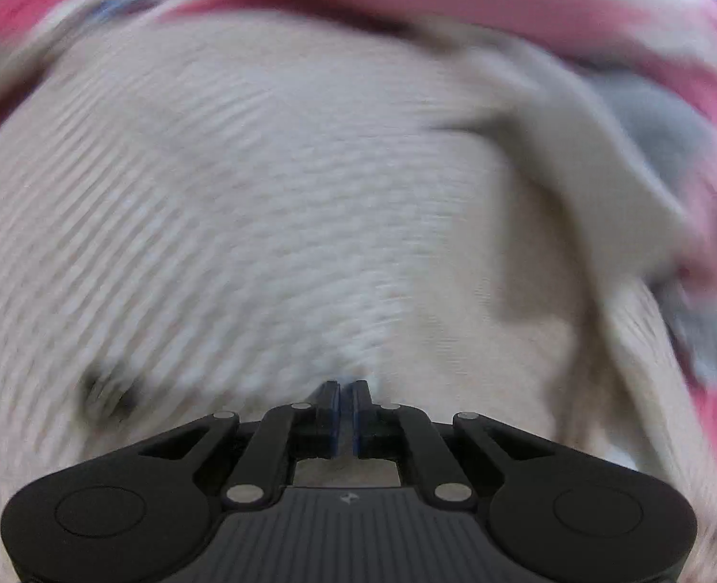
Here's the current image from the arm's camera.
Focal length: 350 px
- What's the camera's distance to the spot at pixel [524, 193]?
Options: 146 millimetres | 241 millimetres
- 241 millimetres
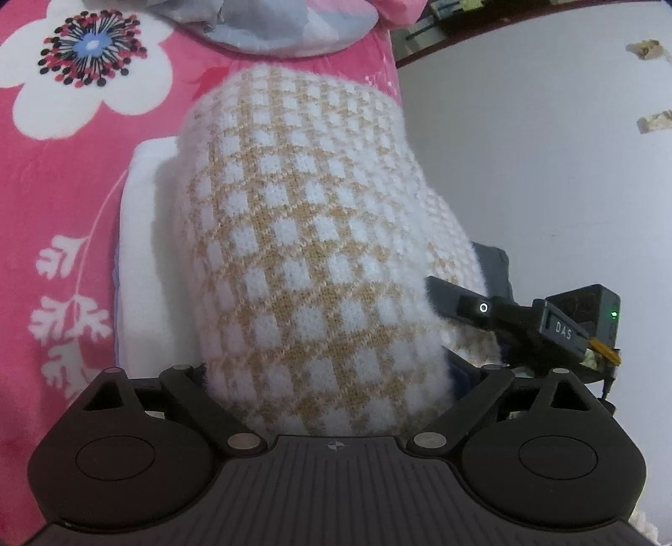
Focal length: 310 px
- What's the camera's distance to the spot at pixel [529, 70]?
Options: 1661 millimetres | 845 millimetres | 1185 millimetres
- 1185 millimetres
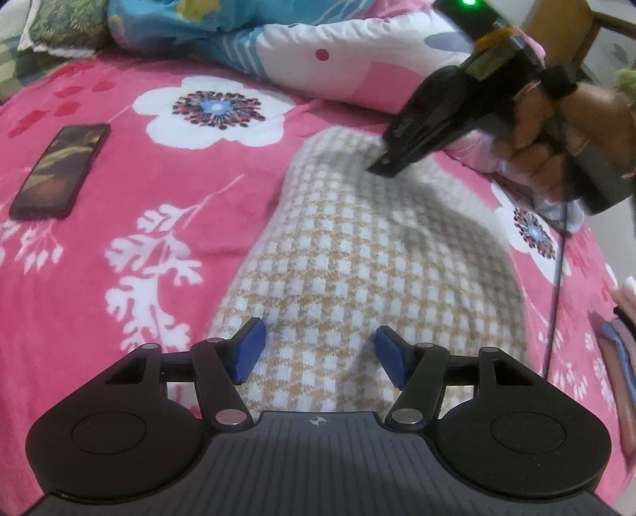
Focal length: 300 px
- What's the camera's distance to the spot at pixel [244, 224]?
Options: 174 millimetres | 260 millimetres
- 260 millimetres
